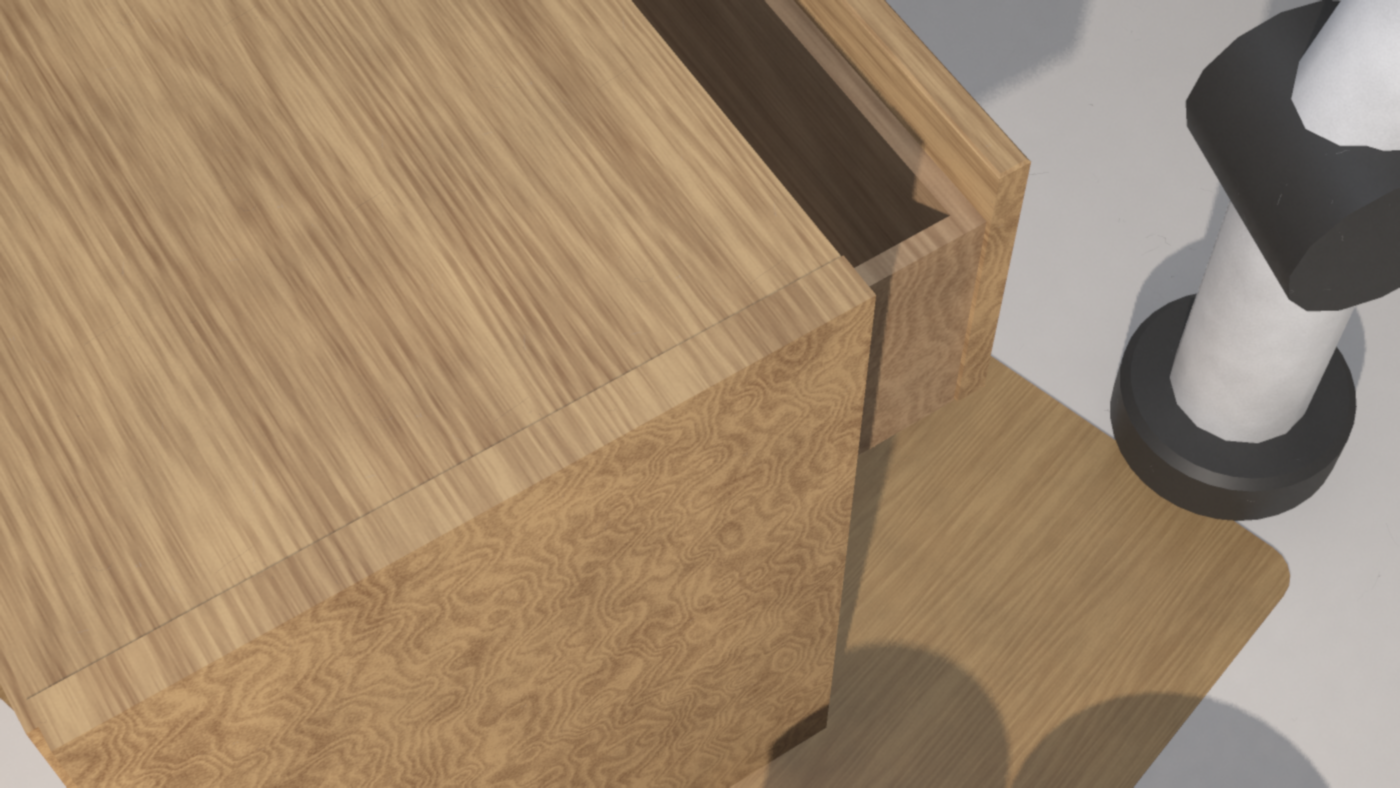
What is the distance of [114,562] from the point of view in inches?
21.50

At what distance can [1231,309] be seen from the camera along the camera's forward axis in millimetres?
822

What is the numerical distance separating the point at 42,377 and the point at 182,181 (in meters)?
0.073

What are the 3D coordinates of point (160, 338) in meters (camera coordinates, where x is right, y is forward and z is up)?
(-0.149, 0.581, 0.015)

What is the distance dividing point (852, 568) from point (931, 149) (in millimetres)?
281

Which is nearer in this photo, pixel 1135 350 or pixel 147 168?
pixel 147 168

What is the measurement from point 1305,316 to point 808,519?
0.794ft

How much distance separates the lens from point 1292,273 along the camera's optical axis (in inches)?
29.09

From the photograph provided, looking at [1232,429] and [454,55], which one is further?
[1232,429]

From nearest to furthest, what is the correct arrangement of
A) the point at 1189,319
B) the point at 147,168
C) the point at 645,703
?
the point at 147,168 < the point at 645,703 < the point at 1189,319

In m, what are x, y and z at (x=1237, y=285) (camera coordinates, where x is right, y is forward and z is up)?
(0.207, 0.809, 0.042)

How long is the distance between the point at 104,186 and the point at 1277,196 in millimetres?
398

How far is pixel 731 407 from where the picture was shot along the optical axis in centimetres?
58.8

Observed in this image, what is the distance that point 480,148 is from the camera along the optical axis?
2.015ft

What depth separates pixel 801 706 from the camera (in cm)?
82.2

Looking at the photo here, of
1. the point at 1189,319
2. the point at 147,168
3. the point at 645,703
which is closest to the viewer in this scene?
the point at 147,168

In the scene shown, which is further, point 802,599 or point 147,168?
point 802,599

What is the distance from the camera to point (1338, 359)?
909 mm

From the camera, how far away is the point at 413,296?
588 millimetres

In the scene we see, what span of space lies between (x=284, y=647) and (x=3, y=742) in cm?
37.0

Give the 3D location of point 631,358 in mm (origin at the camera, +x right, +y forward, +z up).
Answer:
(-19, 577, 10)

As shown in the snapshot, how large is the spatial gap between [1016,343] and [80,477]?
506 millimetres

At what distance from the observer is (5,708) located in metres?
0.870
